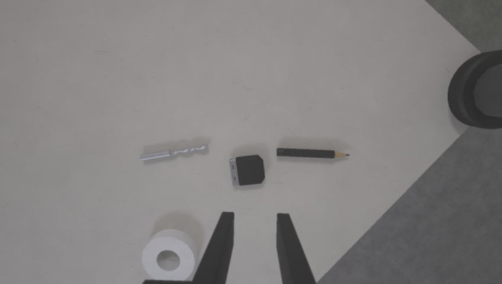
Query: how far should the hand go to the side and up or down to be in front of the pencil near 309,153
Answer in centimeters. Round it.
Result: Right 7 centimetres and up 3 centimetres.
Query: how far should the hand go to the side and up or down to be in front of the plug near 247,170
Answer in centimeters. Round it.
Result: Left 1 centimetre and up 0 centimetres.
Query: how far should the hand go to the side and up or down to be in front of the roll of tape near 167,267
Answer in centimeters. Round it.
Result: Left 12 centimetres and down 14 centimetres.
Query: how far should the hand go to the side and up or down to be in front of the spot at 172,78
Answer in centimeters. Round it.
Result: Left 10 centimetres and up 12 centimetres.
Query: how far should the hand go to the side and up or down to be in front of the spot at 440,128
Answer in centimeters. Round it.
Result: Right 23 centimetres and up 6 centimetres.
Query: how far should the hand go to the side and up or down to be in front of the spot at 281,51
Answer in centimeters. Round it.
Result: Right 3 centimetres and up 15 centimetres.
